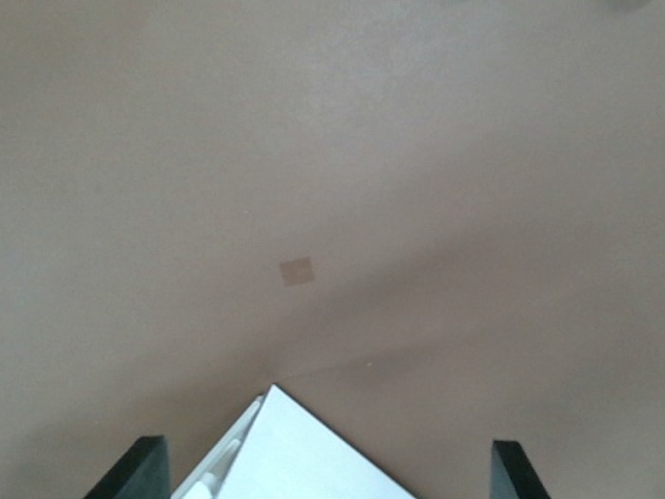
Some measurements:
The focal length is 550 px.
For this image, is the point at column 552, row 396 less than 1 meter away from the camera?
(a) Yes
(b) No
a

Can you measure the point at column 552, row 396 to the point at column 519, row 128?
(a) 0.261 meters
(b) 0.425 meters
a

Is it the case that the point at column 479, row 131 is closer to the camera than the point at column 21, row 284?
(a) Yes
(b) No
a

